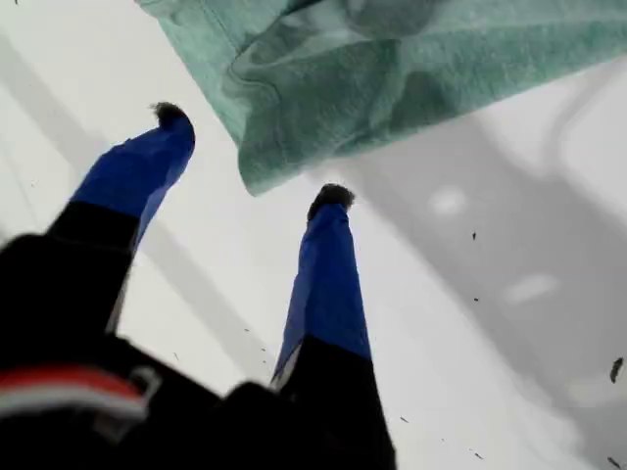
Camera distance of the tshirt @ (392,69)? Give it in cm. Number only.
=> 15.0
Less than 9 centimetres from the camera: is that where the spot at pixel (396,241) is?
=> No
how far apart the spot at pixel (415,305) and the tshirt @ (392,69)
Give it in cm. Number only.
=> 9.1
